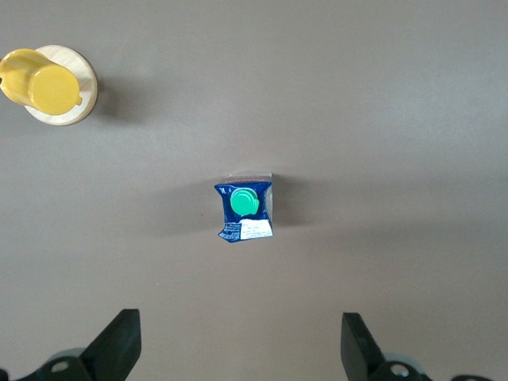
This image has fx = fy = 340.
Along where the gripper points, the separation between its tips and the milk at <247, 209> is 0.245 m.
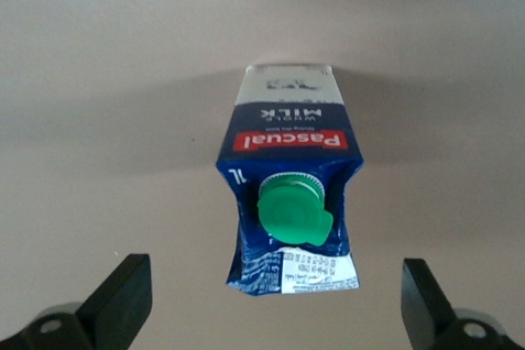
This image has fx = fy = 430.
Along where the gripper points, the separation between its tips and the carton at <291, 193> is 0.028 m.
